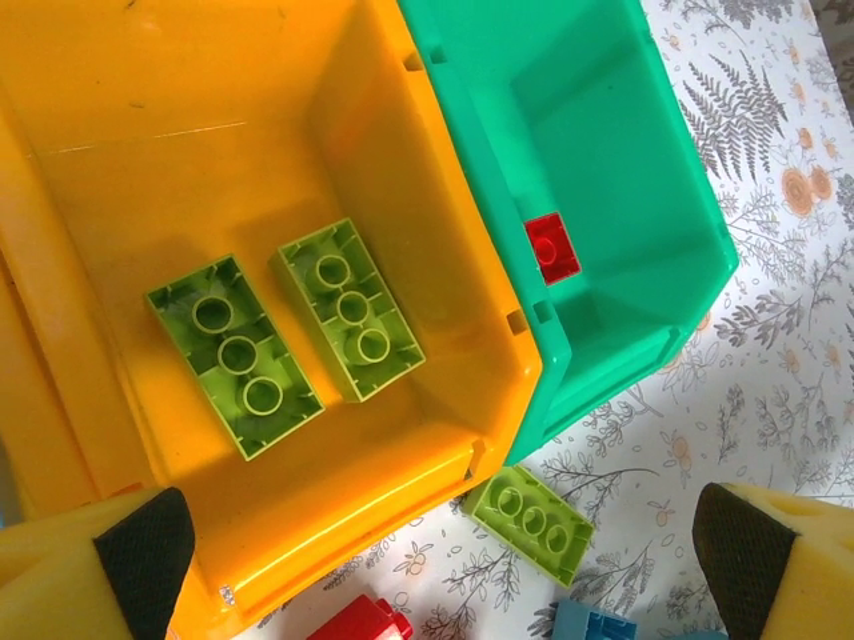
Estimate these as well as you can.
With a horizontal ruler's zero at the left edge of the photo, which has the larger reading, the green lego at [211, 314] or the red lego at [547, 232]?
the red lego
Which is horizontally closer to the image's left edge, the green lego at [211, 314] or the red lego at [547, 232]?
the green lego
